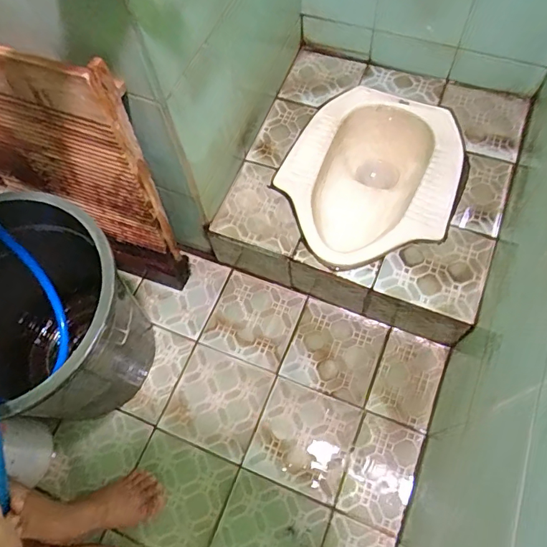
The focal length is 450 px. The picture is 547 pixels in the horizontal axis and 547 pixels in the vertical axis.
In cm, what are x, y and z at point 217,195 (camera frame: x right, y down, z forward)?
(-14.4, -20.1, 116.2)

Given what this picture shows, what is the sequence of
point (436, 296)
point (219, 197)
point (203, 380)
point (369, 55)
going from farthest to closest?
point (369, 55) → point (219, 197) → point (203, 380) → point (436, 296)

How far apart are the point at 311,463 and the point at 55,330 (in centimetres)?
61.3

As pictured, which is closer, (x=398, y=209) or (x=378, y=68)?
(x=398, y=209)

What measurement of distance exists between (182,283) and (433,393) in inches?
25.52

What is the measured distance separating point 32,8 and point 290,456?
0.89 metres

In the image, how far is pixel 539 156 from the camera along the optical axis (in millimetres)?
993

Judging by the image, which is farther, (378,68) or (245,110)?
(378,68)

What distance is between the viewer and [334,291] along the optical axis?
3.346ft

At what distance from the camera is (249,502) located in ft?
3.01

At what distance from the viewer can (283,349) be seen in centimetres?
104.9

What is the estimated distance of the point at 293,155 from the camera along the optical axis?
42.72 inches

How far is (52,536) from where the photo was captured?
84.3 cm

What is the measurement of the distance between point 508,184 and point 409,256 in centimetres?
31.1

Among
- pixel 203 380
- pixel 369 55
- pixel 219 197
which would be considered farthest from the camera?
pixel 369 55

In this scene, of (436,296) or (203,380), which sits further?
(203,380)

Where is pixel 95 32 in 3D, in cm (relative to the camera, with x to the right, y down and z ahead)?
(-24.6, -33.2, 62.1)

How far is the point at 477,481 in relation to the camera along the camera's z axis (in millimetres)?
689

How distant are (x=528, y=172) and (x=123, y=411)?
1.05m

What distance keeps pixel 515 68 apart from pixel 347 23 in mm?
455

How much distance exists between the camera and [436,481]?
2.918 feet

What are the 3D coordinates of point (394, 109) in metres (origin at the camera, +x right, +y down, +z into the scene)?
(0.312, -0.421, 1.161)

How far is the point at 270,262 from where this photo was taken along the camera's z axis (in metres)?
1.02
